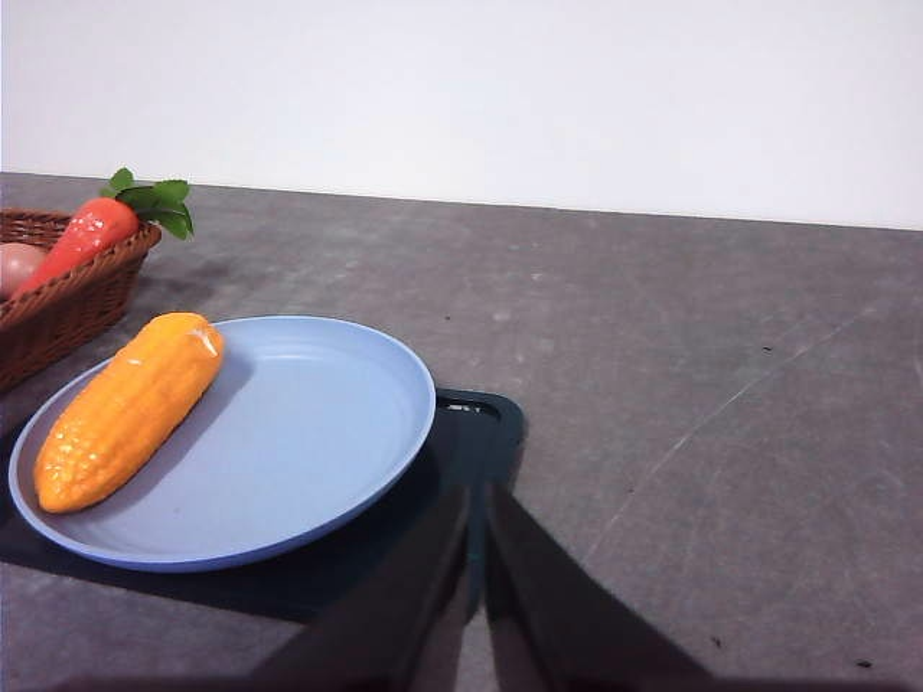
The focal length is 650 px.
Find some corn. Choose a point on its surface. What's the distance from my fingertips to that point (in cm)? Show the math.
Where the fingertips would meet: pixel (478, 500), depth: about 12.3 cm
Corn: pixel (130, 408), depth: about 30.8 cm
Ahead = object depth - fingertip depth = 30.8 - 12.3 = 18.5 cm
Right of the fingertips: about -16.3 cm
Down from the fingertips: about 0.1 cm
Straight-line distance = sqrt(ahead^2 + right^2 + down^2) = sqrt(18.5^2 + (-16.3)^2 + 0.1^2) = 24.7 cm
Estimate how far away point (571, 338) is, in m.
0.461
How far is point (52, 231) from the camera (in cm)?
49.9
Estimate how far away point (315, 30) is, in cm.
67.6
